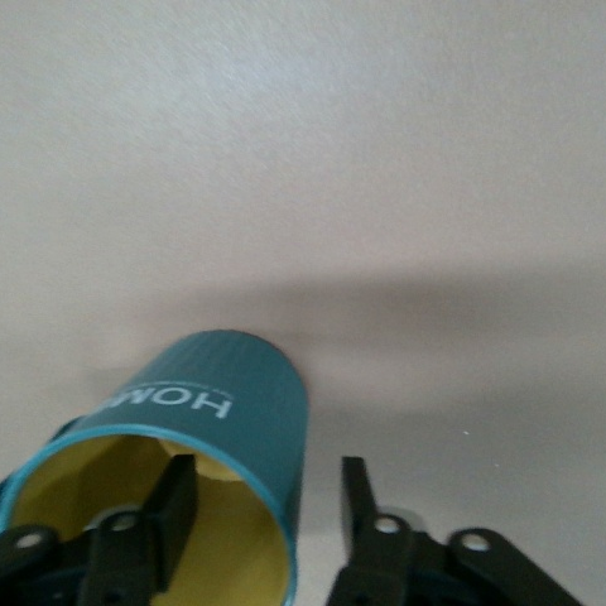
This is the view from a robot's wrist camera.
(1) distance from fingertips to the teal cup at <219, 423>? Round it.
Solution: around 0.04 m
